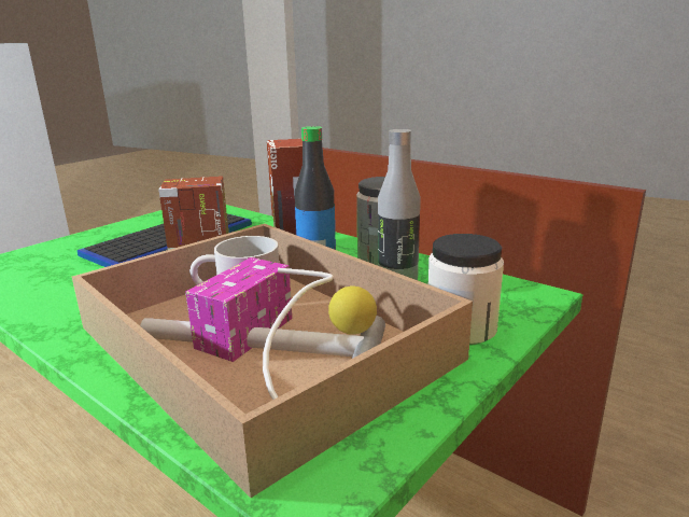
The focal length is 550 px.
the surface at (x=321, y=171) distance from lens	79 centimetres
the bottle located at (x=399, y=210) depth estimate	75 centimetres
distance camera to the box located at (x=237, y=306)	62 centimetres
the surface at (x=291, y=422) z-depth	46 centimetres
